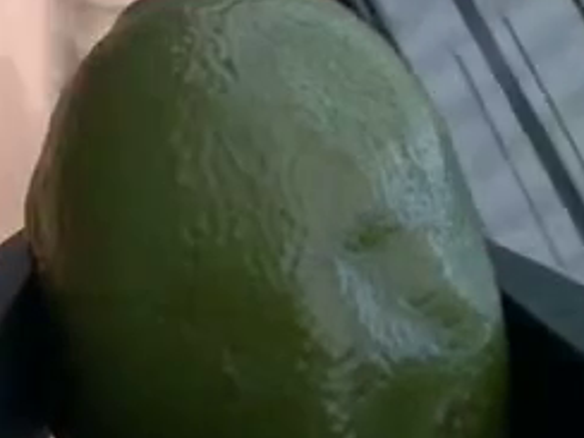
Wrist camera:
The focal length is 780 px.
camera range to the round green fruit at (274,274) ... 74 millimeters
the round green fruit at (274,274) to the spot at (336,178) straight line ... 12 millimeters
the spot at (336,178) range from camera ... 79 millimeters
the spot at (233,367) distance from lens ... 73 millimeters
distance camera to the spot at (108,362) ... 76 millimeters
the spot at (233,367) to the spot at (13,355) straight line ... 21 millimeters
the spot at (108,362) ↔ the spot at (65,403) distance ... 10 millimeters
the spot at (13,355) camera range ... 73 millimeters
